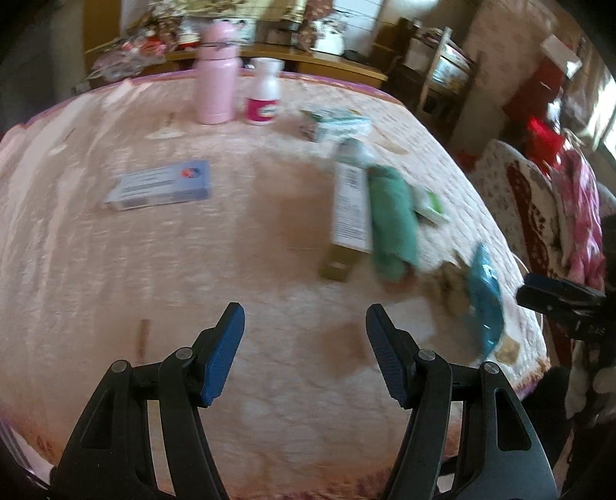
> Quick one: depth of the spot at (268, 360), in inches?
6.3 inches.
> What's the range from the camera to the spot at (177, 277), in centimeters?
17.7 centimeters.
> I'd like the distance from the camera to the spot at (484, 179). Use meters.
0.804 meters.
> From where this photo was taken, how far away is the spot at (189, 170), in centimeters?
22.2 centimeters.
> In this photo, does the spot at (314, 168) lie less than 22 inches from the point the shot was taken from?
Yes.
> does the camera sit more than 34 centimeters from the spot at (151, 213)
No.
